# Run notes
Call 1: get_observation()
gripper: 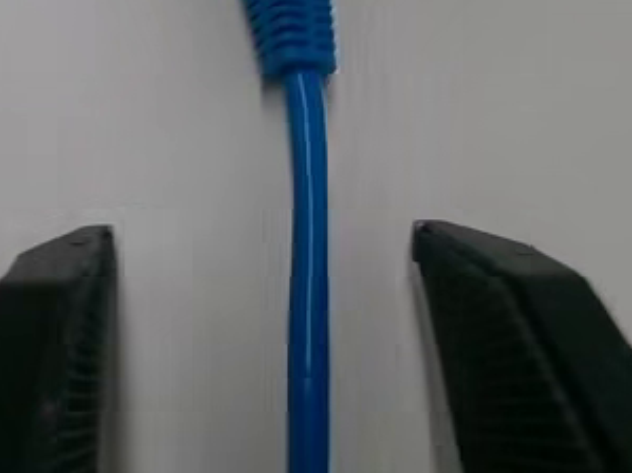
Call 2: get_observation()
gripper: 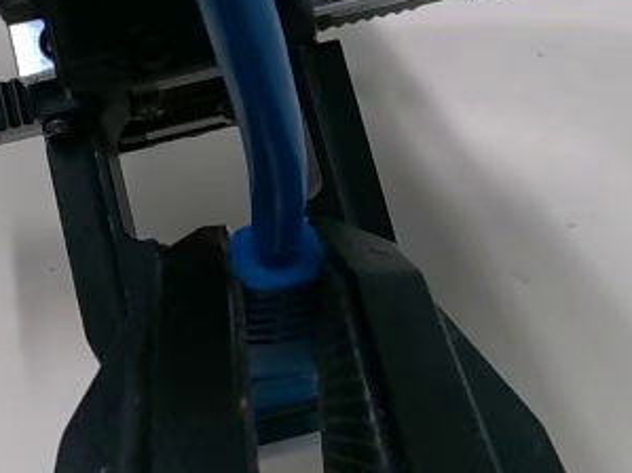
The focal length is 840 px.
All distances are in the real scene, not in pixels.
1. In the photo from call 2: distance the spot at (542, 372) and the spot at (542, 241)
My estimate is 3.3 cm.
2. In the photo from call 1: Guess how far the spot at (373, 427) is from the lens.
Depth: 10.1 cm.
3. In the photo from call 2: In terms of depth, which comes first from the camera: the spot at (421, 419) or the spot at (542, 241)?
I'd say the spot at (421, 419).
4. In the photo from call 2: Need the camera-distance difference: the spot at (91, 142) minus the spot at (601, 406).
Estimated -5.3 cm.
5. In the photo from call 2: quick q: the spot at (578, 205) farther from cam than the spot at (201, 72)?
yes
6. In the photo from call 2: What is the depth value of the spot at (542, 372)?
Close to 17.8 cm.
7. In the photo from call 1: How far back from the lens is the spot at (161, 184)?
Estimated at 10.7 cm.
